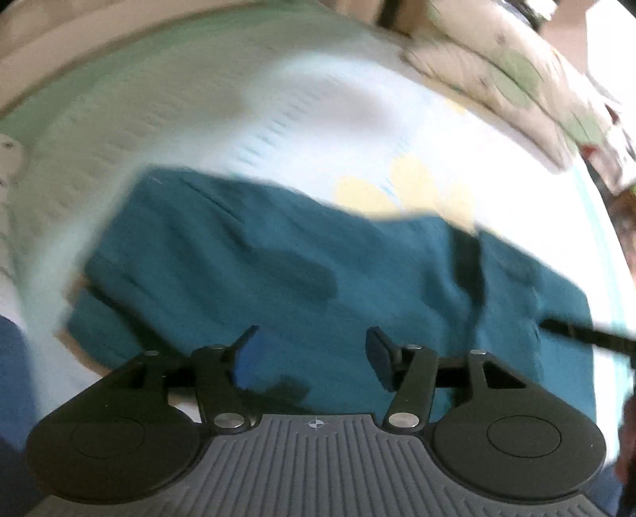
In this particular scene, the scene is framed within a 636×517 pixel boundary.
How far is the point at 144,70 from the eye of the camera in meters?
0.371

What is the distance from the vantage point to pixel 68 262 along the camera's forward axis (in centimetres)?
20.4

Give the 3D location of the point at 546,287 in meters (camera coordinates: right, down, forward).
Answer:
(0.297, 0.027, 0.289)

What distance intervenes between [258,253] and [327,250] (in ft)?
0.184

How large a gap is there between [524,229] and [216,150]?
45.1 centimetres

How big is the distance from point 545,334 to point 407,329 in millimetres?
211

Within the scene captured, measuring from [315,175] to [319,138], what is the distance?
7.5 centimetres

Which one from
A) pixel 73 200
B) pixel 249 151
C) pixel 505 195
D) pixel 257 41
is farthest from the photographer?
pixel 257 41

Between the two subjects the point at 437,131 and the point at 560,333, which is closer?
the point at 560,333

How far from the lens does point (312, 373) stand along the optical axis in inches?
7.44

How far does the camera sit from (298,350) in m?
0.195

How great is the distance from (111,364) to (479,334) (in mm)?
296

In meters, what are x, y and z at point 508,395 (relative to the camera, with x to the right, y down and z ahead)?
(0.052, 0.034, 0.061)

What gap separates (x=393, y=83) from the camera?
1.714ft

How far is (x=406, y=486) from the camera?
0.134ft

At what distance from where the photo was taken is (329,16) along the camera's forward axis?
74.6 cm

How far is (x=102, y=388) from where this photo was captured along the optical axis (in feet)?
0.207

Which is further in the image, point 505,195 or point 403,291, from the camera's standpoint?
point 505,195

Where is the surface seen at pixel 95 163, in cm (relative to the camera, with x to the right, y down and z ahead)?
(-24.9, -11.8, 26.1)

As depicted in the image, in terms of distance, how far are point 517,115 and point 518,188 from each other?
0.337m

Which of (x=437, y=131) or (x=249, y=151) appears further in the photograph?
(x=437, y=131)

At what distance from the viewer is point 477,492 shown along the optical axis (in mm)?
36

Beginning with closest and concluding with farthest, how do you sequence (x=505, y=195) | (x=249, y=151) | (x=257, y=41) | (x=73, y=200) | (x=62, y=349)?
(x=62, y=349) < (x=73, y=200) < (x=249, y=151) < (x=505, y=195) < (x=257, y=41)
